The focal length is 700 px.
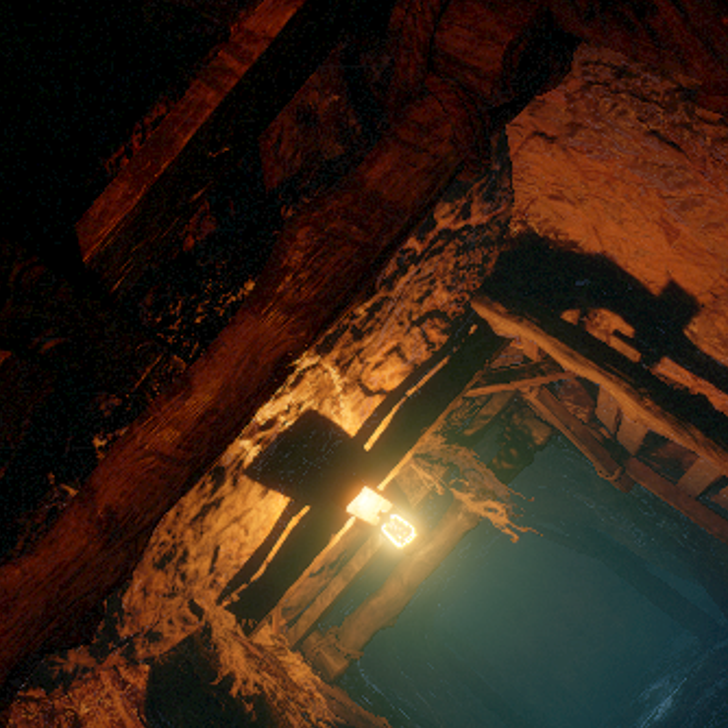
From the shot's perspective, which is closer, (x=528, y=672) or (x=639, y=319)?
(x=639, y=319)

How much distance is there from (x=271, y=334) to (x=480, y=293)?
385 centimetres

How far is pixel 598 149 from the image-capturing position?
4.73 m

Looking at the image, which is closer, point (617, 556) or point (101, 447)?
point (101, 447)

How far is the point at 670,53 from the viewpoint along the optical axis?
2561mm

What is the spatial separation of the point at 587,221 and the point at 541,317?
0.84 meters

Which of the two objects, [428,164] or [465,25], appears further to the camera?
[428,164]

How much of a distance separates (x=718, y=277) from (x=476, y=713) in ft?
43.7

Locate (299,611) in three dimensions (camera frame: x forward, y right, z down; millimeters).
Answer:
(8081, -791, 2912)

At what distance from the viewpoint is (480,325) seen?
21.6 ft

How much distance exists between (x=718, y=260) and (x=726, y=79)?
2947mm

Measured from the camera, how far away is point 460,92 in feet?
9.12

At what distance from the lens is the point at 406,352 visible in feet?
19.7

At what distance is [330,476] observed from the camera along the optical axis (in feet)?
21.2

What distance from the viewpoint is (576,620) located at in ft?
67.3

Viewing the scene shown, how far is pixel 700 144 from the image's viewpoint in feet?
12.9

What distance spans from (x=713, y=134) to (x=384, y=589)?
6171 millimetres

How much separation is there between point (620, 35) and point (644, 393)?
3.55 metres

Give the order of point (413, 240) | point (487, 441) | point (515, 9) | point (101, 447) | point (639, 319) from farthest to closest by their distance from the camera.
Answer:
point (487, 441) → point (639, 319) → point (413, 240) → point (101, 447) → point (515, 9)

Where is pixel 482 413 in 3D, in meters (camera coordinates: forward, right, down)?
(8.25, 1.28, 0.57)

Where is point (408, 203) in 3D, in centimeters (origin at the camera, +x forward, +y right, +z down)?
(281, 15, -62)

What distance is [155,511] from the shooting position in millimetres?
2673

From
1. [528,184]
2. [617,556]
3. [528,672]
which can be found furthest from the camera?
[528,672]
